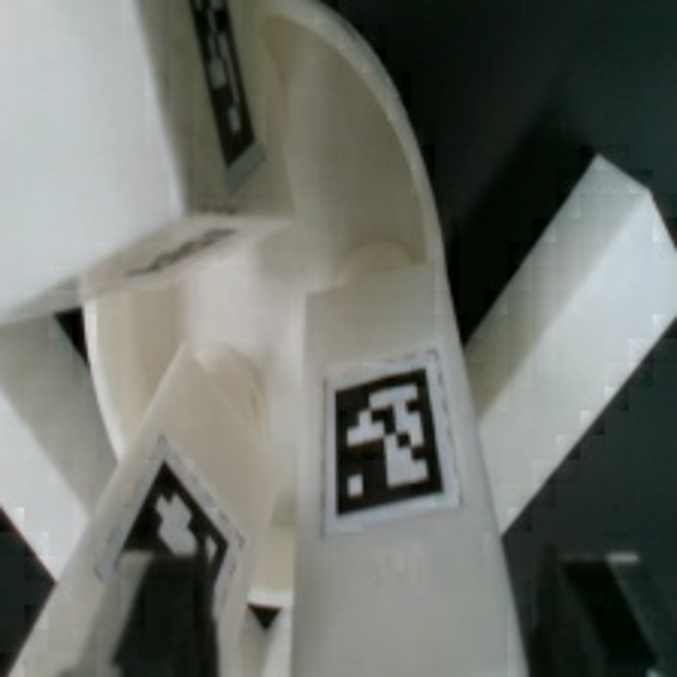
Point x=49, y=394 has a depth from the camera of 6 in.
Point x=621, y=252 has a depth from the camera of 5 in.
Point x=213, y=385 has a depth from the camera of 5 in.
Point x=336, y=391 has a depth from the camera of 4 in.
Point x=497, y=146 has a depth from the camera of 6 in.
Point x=225, y=285 has a depth from the camera of 6 in.
The distance from the camera to point x=463, y=596 is 3 in.
